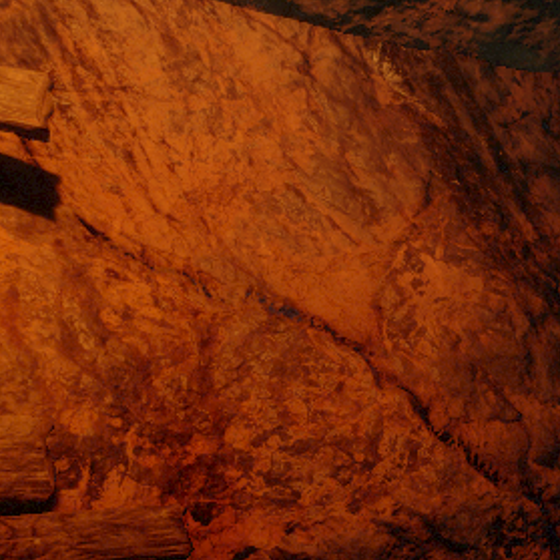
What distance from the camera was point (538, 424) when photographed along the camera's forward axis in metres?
2.85

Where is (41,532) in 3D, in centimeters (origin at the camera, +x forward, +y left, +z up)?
(182, 64, -70)

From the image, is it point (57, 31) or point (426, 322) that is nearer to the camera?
point (426, 322)

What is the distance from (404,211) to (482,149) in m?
0.80

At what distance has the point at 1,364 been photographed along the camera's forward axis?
226cm

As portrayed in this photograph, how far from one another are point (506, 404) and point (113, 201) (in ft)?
6.46

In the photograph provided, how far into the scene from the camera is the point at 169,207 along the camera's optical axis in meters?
3.18

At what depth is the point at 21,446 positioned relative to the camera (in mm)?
1934

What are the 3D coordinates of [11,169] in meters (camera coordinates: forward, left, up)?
(2.86, 0.99, 0.39)

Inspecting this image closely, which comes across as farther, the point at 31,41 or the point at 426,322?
the point at 31,41

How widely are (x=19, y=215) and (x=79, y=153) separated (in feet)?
1.82

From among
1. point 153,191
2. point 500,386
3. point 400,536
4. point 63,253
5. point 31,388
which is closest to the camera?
point 31,388

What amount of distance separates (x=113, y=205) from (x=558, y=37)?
2.89m

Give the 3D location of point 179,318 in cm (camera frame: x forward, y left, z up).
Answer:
(280, 39, -18)

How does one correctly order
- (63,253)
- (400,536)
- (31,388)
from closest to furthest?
1. (31,388)
2. (400,536)
3. (63,253)

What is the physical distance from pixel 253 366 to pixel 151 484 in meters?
0.66

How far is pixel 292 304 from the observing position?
3041 millimetres

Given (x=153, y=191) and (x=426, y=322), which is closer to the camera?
(x=426, y=322)

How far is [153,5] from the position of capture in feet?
12.1

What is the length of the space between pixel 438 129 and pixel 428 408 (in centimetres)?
187

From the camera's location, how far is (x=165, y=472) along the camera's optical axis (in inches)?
94.8

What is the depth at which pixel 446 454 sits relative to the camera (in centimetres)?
255

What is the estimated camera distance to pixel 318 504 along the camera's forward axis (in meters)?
2.48
